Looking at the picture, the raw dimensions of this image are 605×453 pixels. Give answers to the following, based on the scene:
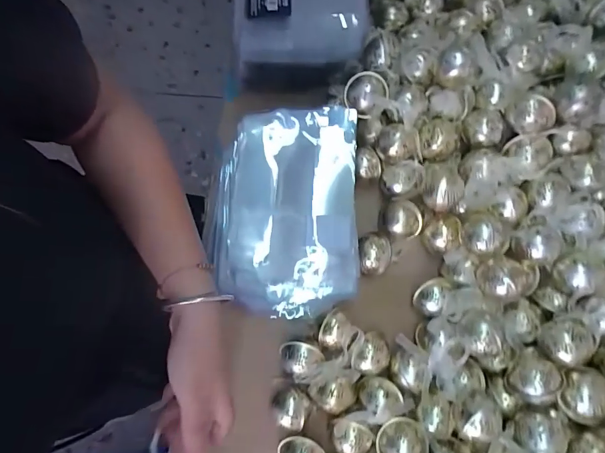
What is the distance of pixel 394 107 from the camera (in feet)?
1.758

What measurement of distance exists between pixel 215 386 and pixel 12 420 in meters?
0.285

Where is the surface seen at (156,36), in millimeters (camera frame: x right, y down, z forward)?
(-622, -810, 1670)

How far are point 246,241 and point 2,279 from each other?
289 mm

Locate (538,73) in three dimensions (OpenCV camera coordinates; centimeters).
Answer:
(31.9, -20.7, 52.9)

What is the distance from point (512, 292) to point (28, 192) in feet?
1.931

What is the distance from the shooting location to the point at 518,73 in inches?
20.88

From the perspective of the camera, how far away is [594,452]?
42.8 cm

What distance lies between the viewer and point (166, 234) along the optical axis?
0.352 m

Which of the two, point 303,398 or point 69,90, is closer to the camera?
point 69,90

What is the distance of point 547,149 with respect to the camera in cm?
51.1

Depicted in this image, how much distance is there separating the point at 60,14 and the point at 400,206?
432mm

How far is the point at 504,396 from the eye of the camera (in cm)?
47.9

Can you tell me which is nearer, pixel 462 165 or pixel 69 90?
pixel 69 90

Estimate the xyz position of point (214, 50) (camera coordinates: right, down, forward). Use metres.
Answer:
(-0.363, -0.727, 1.619)

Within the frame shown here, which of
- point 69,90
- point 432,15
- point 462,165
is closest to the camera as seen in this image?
point 69,90

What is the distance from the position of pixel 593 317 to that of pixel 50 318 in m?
0.657

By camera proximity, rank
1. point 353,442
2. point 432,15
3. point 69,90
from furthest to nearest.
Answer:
1. point 432,15
2. point 353,442
3. point 69,90

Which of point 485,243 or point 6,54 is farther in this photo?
point 485,243

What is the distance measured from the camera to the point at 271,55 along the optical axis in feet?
1.713

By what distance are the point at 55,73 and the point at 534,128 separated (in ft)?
1.748

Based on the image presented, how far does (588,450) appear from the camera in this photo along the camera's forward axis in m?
0.432

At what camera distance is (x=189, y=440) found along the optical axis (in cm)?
30.2
